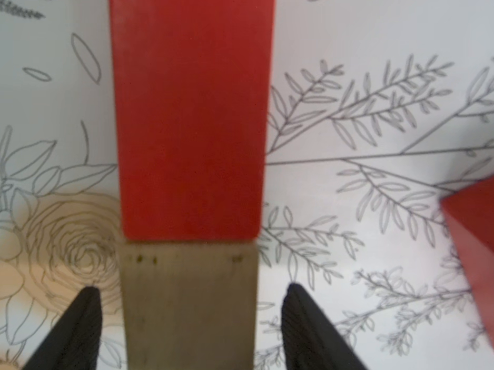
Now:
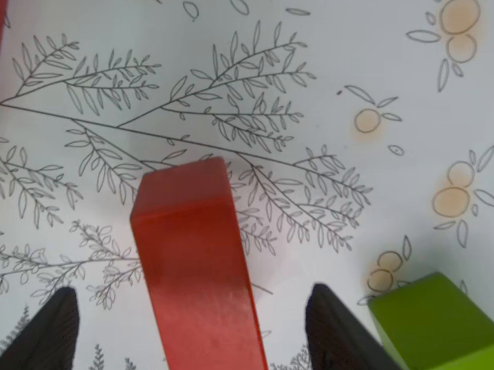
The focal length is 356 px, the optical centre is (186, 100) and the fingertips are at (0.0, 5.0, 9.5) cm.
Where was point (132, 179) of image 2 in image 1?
[425, 209]
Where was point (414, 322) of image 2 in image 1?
out of view
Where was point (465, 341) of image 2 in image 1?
out of view
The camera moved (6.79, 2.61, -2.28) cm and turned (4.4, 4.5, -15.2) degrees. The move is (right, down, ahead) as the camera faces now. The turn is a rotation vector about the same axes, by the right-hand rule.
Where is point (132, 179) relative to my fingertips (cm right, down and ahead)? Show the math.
Same point in image 1: (425, 209)
Lens distortion: small
With the camera's turn undone = (425, 209) rotated by (-4.4, -4.5, 15.2) degrees = (354, 289)
Shift in x = 354 - 132 = 222 px
Pixels from centre = 354 - 186 = 168 px
Depth = (focal length * move right - pixels from centre * move ahead) / shift = (356 * 6.79 - 168 * (-2.28)) / 222 = (2417.24 - (-383.04)) / 222 = 2800.28 / 222 = 12.6 cm
Right of the camera ≈ -1.9 cm
Down from the camera ≈ 2.6 cm
From the fingertips = (right, down, depth) - fingertips = (-1.9, 2.6, 12.6) - (0.0, 5.0, 9.5) = (-1.9, -2.4, 3.1) cm
Between the fingers? no
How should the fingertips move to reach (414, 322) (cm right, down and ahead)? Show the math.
Same point in image 1: out of view, so can't triangulate
Depth ≈ 12.0 cm
Right of the camera ≈ 7.7 cm
Down from the camera ≈ 7.0 cm
From the fingertips = (right, down, depth) - fingertips = (7.7, 7.0, 12.0) - (0.0, 5.0, 9.5) = (7.7, 2.0, 2.5) cm
Between the fingers? no
